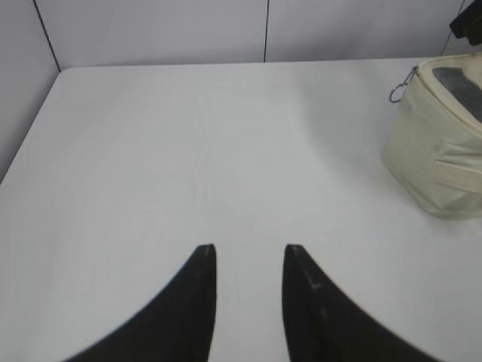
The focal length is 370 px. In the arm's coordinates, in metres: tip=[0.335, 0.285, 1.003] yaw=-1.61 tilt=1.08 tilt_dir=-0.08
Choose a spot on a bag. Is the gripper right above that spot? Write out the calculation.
Bag: at (437, 144)
Where the gripper would land: below the image
Gap right in the image: about 0.219 m
Gap up in the image: about 0.235 m
Image right, in the arm's axes = (cos(yaw), sin(yaw)) = (cos(-1.61), sin(-1.61)) = (-0.039, -0.999)
Image up, in the arm's axes = (-sin(yaw), cos(yaw)) = (0.999, -0.039)
Move = gap right * image right + gap up * image up = 0.219 * (-0.039, -0.999) + 0.235 * (0.999, -0.039) = (0.226, -0.228) m
Target = tip + move = (0.335, 0.285) + (0.226, -0.228) = (0.561, 0.057) m
Length of the move = sqrt(0.226^2 + (-0.228)^2) = 0.321 m
Lined up (within 0.02 m)? 0.321 >= 0.02, so no
